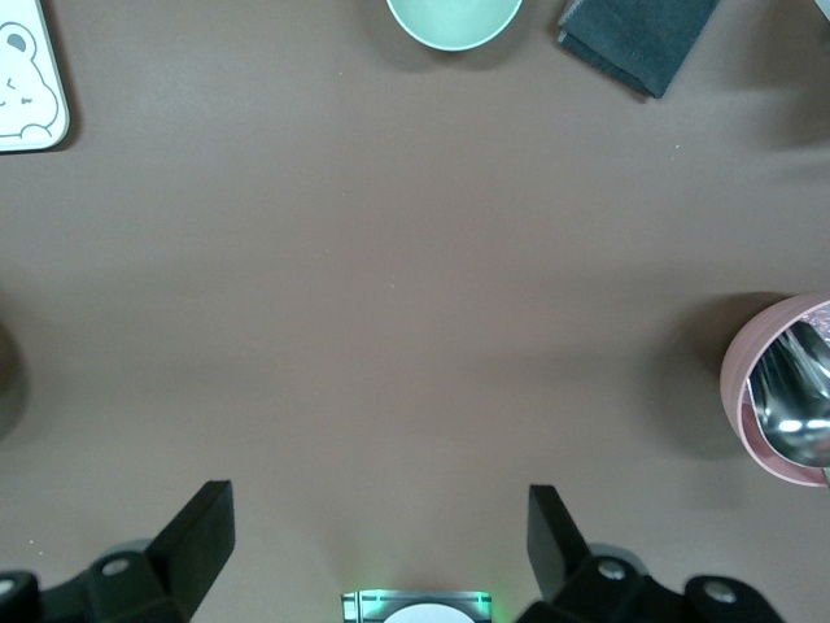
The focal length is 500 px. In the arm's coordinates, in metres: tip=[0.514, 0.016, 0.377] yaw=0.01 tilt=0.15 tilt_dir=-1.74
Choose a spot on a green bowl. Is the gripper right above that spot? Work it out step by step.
Green bowl: pixel (445, 25)
Spot straight below the gripper: (413, 275)
Gap right in the picture ≈ 0.033 m
Gap up in the picture ≈ 0.232 m
Picture right, in the arm's axes = (cos(yaw), sin(yaw)) = (cos(0.01), sin(0.01)) = (1.000, 0.010)
Picture up, in the arm's axes = (-sin(yaw), cos(yaw)) = (-0.010, 1.000)
Move = gap right * picture right + gap up * picture up = 0.033 * (1.000, 0.010) + 0.232 * (-0.010, 1.000) = (0.031, 0.232) m
New position = tip + move = (0.514, 0.016) + (0.031, 0.232) = (0.545, 0.248) m
Distance to move = sqrt(0.031^2 + 0.232^2) = 0.234 m
Lined up (within 0.02 m)? 0.234 >= 0.02, so no
